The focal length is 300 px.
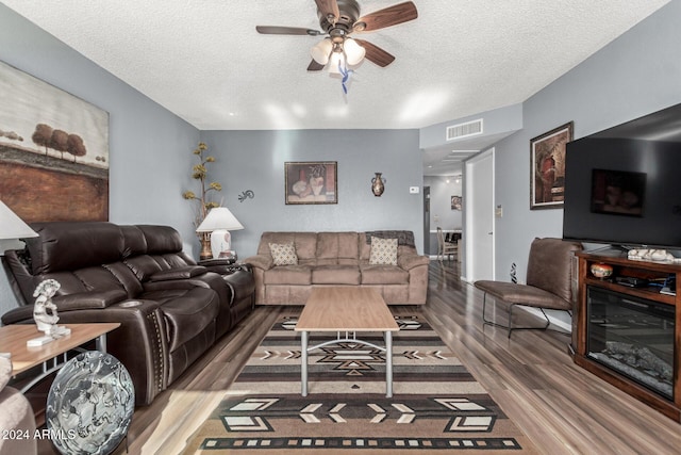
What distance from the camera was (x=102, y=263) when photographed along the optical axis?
249 centimetres

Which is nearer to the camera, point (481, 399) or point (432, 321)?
point (481, 399)

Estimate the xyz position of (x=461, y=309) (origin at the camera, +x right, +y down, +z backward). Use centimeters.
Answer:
(152, 103, -382)

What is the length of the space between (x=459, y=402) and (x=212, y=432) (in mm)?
1437

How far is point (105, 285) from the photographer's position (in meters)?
2.34

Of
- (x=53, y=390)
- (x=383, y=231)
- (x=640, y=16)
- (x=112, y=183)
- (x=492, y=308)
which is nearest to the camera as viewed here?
(x=53, y=390)

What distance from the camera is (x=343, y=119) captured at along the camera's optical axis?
4.49 metres

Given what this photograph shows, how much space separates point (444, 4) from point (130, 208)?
3.47 m

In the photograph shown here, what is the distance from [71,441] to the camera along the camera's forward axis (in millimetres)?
1202

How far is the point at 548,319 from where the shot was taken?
3.33 meters

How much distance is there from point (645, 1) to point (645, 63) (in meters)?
0.43

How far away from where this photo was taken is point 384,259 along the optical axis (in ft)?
14.5

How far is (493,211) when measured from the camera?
4.79 m

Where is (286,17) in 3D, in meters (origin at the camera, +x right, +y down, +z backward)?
(-0.40, -1.56, -2.26)

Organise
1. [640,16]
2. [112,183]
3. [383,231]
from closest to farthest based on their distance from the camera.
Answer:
[640,16]
[112,183]
[383,231]

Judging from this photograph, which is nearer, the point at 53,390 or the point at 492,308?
the point at 53,390

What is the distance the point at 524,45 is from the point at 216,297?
11.1 feet

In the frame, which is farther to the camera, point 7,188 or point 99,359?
point 7,188

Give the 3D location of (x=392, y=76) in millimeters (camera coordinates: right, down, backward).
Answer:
(530, -1552, -3121)

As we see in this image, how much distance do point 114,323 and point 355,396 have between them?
150cm

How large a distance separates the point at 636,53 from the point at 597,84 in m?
0.39

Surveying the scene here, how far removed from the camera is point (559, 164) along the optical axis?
128 inches

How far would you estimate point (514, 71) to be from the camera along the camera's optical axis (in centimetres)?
308
